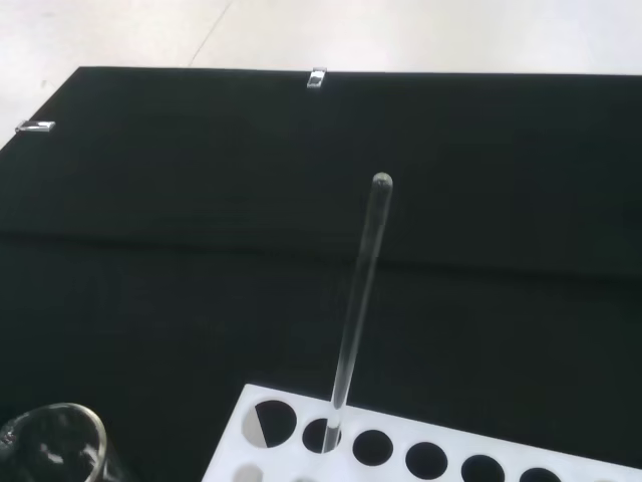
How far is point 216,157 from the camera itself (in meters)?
0.680

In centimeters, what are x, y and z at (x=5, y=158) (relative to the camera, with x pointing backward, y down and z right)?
(-71.1, -9.6, -36.6)

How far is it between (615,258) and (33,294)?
19.87 inches

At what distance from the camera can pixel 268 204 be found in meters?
0.612

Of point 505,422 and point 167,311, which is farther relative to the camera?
point 167,311

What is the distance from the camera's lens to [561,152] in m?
0.634

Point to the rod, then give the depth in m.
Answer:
(359,301), 0.269 m

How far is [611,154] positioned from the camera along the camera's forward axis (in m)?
0.626

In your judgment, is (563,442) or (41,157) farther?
(41,157)

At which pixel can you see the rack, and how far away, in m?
(422, 458), 0.320 m

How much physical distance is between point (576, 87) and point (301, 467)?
58.5 centimetres

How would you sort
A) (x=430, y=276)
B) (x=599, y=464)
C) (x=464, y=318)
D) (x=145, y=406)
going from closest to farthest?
(x=599, y=464) → (x=145, y=406) → (x=464, y=318) → (x=430, y=276)

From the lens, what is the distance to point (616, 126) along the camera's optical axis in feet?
2.164

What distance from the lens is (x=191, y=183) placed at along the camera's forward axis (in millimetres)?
649

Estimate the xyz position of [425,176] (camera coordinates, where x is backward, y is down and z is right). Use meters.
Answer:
(-0.625, -0.067, 0.104)

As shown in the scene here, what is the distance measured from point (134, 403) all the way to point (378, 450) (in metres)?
0.214

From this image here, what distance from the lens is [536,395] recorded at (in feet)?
1.426

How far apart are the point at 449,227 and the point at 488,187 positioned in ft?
0.232

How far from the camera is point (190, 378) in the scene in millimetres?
470
